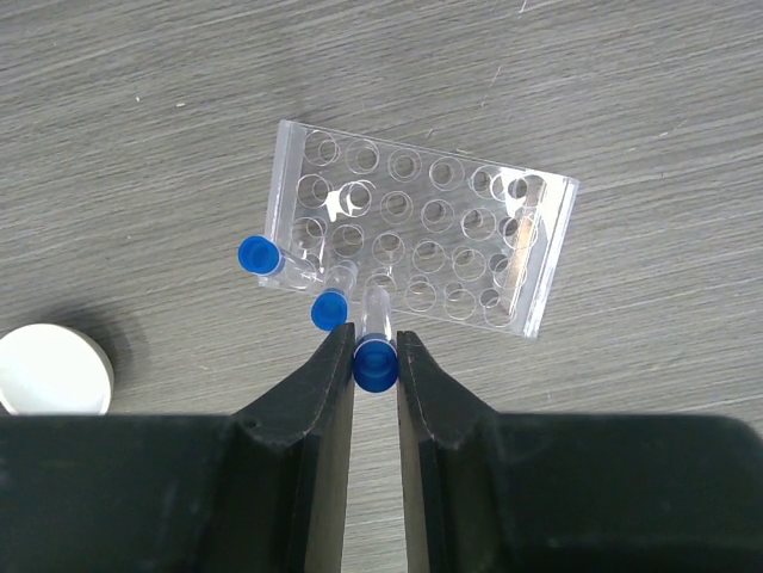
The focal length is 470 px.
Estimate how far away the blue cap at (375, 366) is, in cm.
12.7
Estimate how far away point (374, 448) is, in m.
0.27
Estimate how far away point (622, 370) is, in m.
0.26
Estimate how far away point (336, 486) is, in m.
0.09
